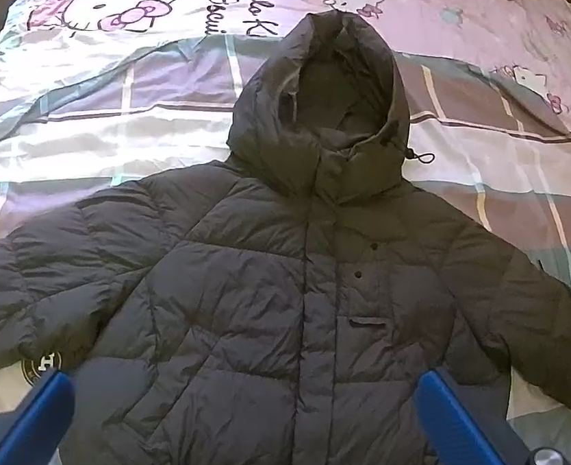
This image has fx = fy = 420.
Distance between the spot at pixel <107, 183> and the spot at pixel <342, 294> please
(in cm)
I get 39.5 centimeters.

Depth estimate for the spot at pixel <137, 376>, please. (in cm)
Roughly 46.8 centimeters from the viewpoint.

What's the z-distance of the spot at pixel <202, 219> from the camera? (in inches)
Its depth is about 23.3 inches.

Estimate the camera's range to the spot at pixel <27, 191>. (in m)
0.604 meters, roughly.

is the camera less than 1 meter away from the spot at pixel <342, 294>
yes

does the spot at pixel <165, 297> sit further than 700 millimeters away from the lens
no

